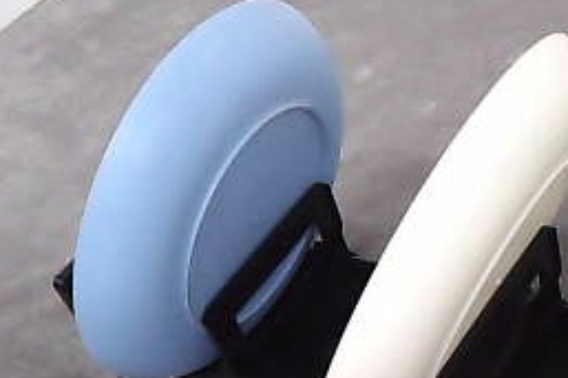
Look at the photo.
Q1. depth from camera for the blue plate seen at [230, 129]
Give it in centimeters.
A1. 43.4 centimeters.

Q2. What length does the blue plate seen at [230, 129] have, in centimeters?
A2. It comes to about 18.3 centimeters.

